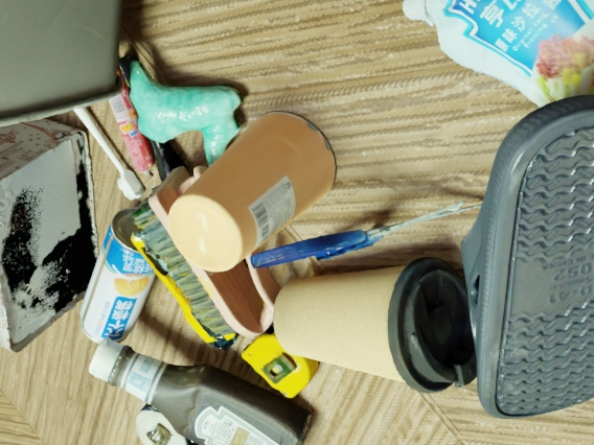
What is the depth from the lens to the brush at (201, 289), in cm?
74.8
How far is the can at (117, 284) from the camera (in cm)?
85.5
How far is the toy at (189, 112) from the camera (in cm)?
73.6
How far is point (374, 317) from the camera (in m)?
0.648
